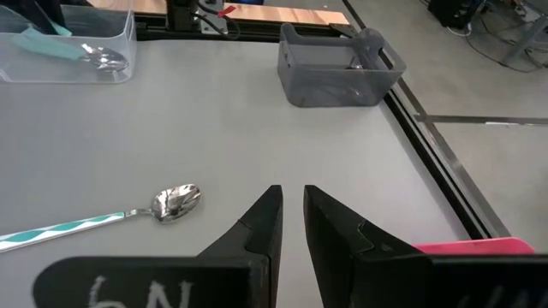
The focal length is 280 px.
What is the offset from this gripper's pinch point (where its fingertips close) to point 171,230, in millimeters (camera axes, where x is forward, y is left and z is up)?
(196, 121, -70)

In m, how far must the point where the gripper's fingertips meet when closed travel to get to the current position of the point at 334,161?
0.31

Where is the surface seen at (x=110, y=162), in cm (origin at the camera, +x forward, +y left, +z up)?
(34.5, 20.2, -1.5)

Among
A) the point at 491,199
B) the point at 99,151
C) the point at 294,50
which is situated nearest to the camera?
the point at 99,151

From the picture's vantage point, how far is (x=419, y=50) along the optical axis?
2.49 m

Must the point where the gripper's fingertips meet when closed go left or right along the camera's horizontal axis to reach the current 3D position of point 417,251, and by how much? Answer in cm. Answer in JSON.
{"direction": "right", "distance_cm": 2.2}

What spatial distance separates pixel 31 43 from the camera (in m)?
0.40

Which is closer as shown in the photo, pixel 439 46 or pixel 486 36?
pixel 439 46

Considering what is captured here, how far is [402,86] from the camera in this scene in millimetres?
2071

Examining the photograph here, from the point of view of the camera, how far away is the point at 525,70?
101.39 inches

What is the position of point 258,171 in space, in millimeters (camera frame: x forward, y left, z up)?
(374, 19, -28)

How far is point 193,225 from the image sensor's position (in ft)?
1.03

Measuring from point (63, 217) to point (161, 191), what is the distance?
0.333 ft

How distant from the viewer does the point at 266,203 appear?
0.283 feet

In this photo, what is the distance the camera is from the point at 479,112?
6.673 ft

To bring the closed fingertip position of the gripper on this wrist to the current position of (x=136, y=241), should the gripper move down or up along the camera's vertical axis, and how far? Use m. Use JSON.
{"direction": "down", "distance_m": 0.078}

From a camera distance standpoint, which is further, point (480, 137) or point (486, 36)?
point (486, 36)

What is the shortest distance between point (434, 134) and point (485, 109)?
0.67 metres

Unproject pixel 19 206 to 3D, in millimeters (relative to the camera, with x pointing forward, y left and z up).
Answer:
(294, 272, -60)

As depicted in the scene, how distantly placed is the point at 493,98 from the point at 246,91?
2510 mm

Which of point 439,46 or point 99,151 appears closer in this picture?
point 99,151

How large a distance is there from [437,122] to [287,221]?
191.4 cm

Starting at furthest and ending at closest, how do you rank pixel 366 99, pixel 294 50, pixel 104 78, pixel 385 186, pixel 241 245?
pixel 294 50
pixel 366 99
pixel 104 78
pixel 385 186
pixel 241 245

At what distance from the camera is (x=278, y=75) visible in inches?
20.34

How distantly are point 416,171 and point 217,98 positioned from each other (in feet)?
1.09

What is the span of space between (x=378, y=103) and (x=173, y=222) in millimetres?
391

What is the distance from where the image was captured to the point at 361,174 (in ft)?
1.31
